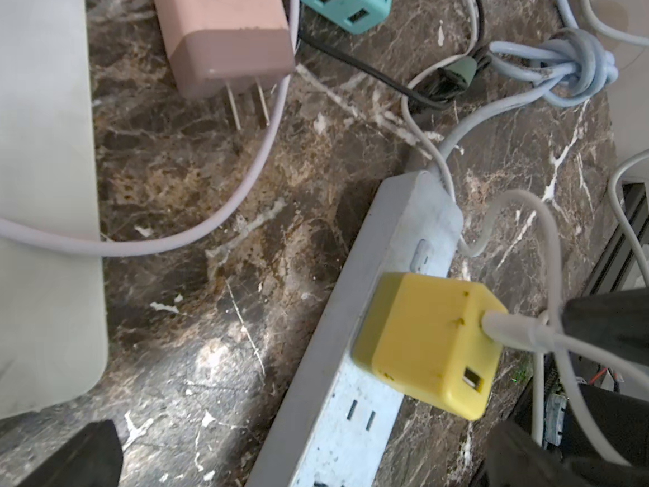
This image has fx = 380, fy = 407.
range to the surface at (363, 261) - 179 mm
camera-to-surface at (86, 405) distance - 122 mm
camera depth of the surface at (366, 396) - 164 mm
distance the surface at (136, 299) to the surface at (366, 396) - 100 mm
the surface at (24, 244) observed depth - 99 mm
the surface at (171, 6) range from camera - 116 mm
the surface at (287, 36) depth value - 135 mm
